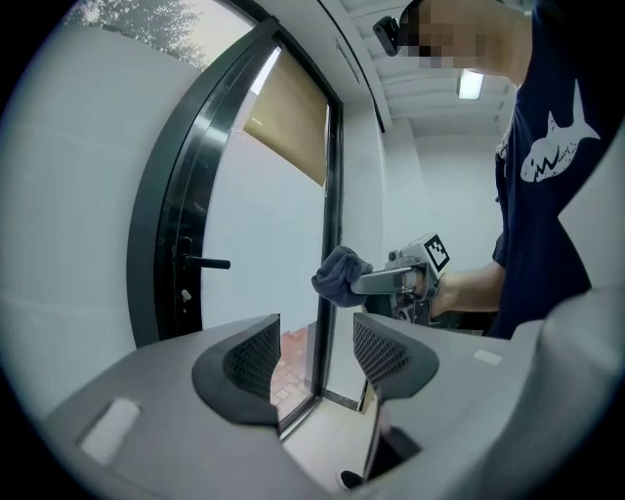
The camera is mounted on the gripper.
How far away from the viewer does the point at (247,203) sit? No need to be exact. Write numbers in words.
Nineteen inches.
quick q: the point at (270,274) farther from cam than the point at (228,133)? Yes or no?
Yes.
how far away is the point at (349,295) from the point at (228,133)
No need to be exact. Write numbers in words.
Twenty-three inches.
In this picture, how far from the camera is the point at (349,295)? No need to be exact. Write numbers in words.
Eight inches.
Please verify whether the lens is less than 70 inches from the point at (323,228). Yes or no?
Yes.
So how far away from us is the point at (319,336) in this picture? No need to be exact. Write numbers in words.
Thirty-five inches.
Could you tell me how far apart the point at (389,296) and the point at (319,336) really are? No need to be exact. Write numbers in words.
Thirty-three inches.
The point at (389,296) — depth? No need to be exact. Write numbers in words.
Nine inches.
